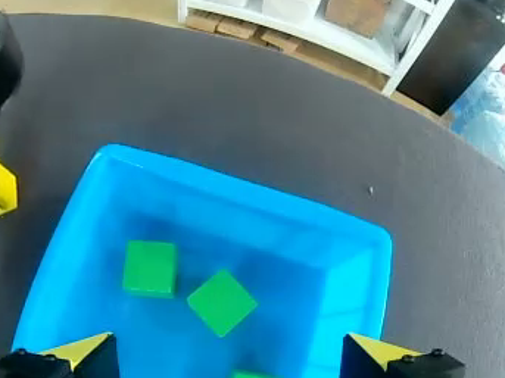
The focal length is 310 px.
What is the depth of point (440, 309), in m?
0.221
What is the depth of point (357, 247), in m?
0.167
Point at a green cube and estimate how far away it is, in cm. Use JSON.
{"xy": [223, 302], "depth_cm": 16.8}
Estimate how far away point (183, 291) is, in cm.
19.9
